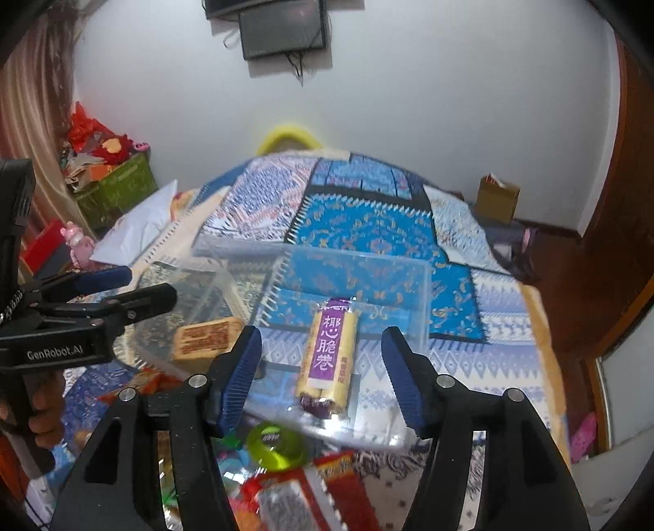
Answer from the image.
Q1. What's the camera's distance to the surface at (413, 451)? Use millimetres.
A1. 163 millimeters

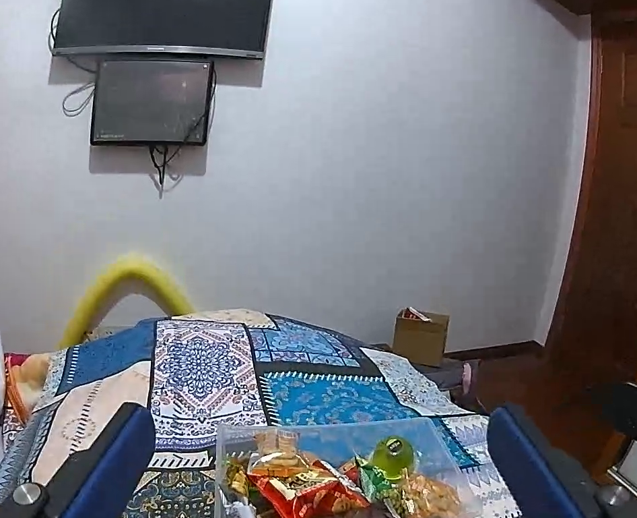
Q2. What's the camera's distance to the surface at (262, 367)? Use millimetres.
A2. 650 millimeters

